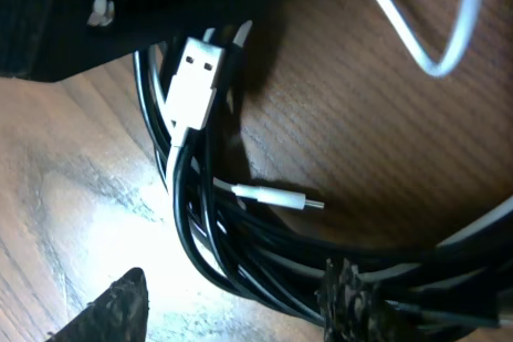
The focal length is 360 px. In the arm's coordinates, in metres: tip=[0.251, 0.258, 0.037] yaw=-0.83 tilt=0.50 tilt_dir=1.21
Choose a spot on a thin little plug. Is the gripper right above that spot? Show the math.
Thin little plug: at (288, 200)
Going straight down, the gripper lands at: (249, 272)
Error right in the image ≈ 0.013 m
Error up in the image ≈ 0.025 m
Image right, in the arm's axes = (cos(yaw), sin(yaw)) = (cos(-0.83), sin(-0.83)) = (0.675, -0.738)
Image up, in the arm's axes = (-sin(yaw), cos(yaw)) = (0.738, 0.675)
Move = error right × image right + error up × image up = 0.013 × (0.675, -0.738) + 0.025 × (0.738, 0.675) = (0.027, 0.007) m
Goal = tip + move = (0.251, 0.258) + (0.027, 0.007) = (0.278, 0.265) m
Distance to move = √(0.027² + 0.007²) = 0.028 m
Lined up (within 0.02 m)? 0.028 ≥ 0.02, so no
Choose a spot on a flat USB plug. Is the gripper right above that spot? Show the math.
Flat USB plug: at (197, 74)
Going straight down, the gripper lands at: (249, 272)
Error right in the image ≈ -0.014 m
Error up in the image ≈ 0.065 m
Image right, in the arm's axes = (cos(yaw), sin(yaw)) = (cos(-0.83), sin(-0.83)) = (0.675, -0.738)
Image up, in the arm's axes = (-sin(yaw), cos(yaw)) = (0.738, 0.675)
Move = error right × image right + error up × image up = -0.014 × (0.675, -0.738) + 0.065 × (0.738, 0.675) = (0.039, 0.054) m
Goal = tip + move = (0.251, 0.258) + (0.039, 0.054) = (0.290, 0.312) m
Distance to move = √(0.039² + 0.054²) = 0.067 m
Lined up (within 0.02 m)? 0.067 ≥ 0.02, so no
